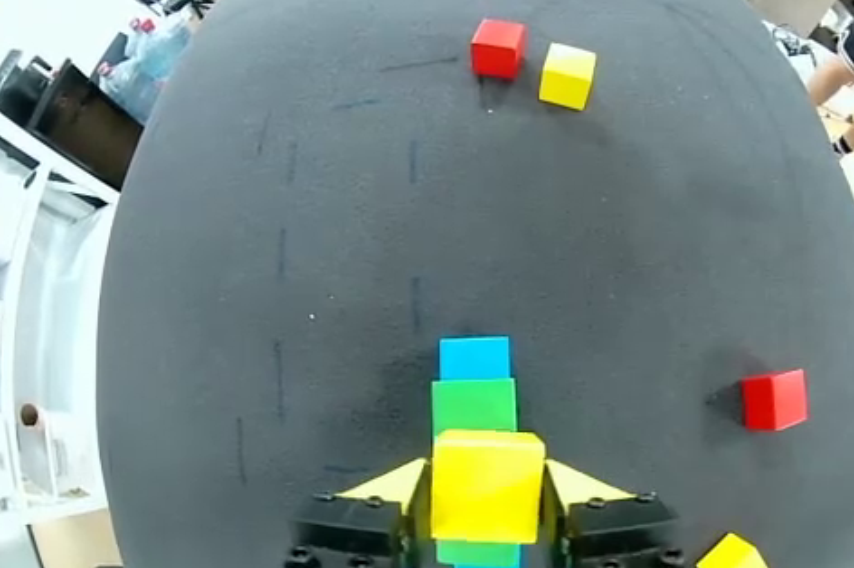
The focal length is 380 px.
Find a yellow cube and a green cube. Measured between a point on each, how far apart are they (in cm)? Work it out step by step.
Yellow cube: at (485, 471), depth ≈ 10.0 cm
Green cube: at (464, 404), depth ≈ 13.4 cm
Difference across the image ≈ 1.4 cm
Depth difference = 13.4 − 10.0 = 3.4 cm
Straight-line distance = √(difference across the image² + depth difference²) = √(1.4² + 3.4²) = 3.7 cm
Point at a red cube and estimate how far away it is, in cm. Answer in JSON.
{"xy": [500, 40], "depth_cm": 19.6}
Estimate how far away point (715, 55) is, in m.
0.235
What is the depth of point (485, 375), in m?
0.164
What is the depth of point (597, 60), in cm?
23.0
